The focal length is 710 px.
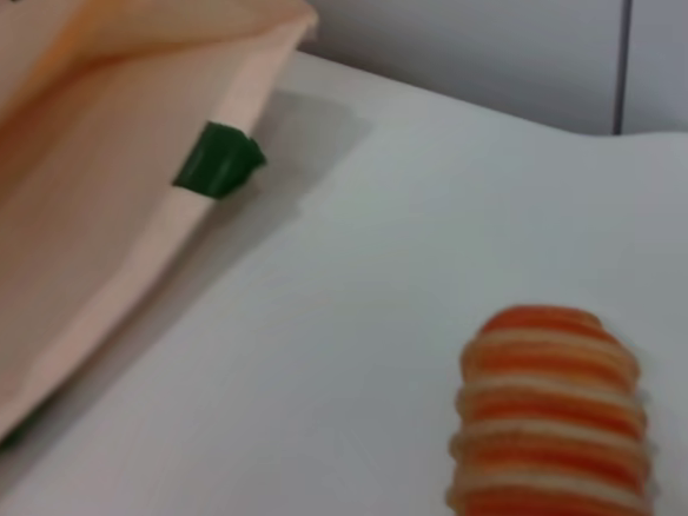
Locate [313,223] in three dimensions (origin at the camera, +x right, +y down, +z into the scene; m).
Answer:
(-0.016, -0.018, 0.368)

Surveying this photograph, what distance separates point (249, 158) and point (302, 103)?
7.9 cm

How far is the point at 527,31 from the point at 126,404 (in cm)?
27.7

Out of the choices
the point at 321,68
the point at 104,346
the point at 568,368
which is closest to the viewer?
the point at 568,368

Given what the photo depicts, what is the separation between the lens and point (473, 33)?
0.408m

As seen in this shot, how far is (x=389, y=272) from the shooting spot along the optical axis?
335 mm

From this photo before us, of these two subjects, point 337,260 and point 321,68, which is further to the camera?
point 321,68

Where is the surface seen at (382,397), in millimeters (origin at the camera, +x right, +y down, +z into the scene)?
(16, 57, 293)

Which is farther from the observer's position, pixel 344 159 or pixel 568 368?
pixel 344 159

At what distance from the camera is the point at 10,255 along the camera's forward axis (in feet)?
1.269

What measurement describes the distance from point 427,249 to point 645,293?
9.6cm

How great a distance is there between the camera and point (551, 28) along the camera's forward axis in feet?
1.223

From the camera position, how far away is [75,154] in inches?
16.29

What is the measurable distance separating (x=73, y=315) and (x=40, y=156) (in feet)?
0.394

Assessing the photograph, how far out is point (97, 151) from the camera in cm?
41.1

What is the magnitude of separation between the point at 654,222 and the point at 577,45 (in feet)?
0.355

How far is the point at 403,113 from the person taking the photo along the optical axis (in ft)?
1.345

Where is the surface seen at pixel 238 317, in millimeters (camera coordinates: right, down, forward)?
(-50, 28, 339)

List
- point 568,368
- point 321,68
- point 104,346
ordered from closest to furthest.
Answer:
point 568,368
point 104,346
point 321,68

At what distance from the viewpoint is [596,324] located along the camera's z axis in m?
0.283

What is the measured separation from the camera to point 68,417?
324mm

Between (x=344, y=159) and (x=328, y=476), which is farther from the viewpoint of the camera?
(x=344, y=159)

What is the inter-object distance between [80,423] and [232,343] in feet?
0.245
